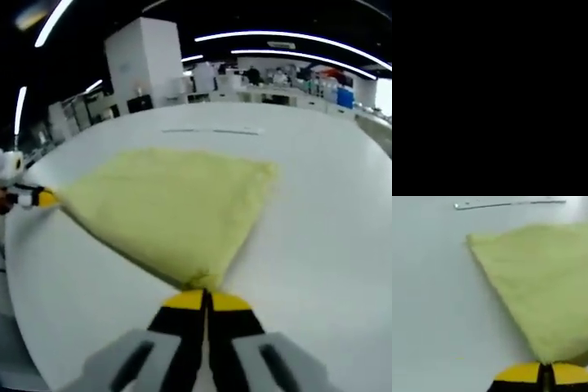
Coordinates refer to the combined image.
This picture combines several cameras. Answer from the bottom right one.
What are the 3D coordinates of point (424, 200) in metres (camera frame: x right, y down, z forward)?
(-0.199, -0.250, 0.471)

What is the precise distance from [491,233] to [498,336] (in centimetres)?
18.5

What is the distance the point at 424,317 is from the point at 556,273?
5.42 inches

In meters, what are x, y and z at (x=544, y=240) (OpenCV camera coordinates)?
(0.071, -0.072, 0.241)

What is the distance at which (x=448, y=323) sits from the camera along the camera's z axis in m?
0.166

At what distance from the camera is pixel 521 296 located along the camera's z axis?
0.554 ft

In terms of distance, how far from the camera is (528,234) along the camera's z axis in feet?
0.840

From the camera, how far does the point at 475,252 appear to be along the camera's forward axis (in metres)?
0.243

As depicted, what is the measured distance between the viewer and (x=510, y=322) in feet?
0.530

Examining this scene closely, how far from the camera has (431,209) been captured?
40.6 centimetres

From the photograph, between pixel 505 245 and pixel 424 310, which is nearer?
pixel 424 310

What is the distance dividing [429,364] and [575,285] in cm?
14.9

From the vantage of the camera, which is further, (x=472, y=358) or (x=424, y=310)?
(x=424, y=310)

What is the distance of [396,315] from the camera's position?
174 millimetres

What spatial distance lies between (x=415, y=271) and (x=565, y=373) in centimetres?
20.3

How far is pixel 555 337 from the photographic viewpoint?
13.1cm

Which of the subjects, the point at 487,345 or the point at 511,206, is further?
the point at 511,206

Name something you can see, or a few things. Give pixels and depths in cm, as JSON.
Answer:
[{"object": "thin pale strip", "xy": [510, 204], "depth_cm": 41.2}, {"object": "pale yellow cloth", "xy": [577, 283], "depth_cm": 17.2}]
